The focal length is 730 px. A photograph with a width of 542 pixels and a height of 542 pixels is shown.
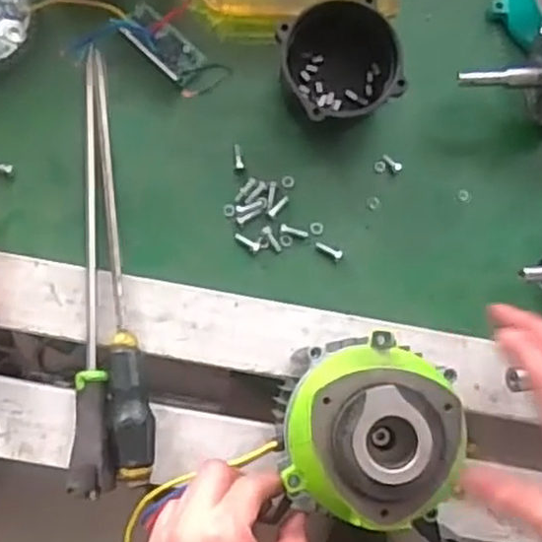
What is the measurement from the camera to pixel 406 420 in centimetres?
45.3

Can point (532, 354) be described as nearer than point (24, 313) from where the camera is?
Yes

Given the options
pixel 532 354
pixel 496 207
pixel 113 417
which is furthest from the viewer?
pixel 496 207

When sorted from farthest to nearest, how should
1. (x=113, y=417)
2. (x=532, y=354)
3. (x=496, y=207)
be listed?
(x=496, y=207)
(x=113, y=417)
(x=532, y=354)

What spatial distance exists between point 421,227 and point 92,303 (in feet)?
0.950

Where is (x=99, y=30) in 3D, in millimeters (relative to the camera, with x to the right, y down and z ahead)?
(-148, -207, 625)

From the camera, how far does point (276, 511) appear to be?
1.661 feet

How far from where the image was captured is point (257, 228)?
0.625 m

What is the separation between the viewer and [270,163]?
25.03 inches

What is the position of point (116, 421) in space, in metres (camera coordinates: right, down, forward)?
(-0.122, 0.118, 0.573)

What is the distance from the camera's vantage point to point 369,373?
1.560ft

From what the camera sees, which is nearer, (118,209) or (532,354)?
(532,354)

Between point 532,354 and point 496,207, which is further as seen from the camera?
point 496,207

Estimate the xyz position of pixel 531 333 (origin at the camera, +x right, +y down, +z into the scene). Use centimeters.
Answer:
(16.0, 3.8, 45.2)

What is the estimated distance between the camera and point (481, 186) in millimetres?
646

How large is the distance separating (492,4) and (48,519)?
3.629 feet

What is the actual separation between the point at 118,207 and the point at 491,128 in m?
0.336

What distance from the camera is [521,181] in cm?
65.5

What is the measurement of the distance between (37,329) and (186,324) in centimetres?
12.3

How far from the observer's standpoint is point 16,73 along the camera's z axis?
619 mm

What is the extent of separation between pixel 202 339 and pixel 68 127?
0.215m

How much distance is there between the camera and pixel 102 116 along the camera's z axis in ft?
2.048

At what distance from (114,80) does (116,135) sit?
1.87 inches
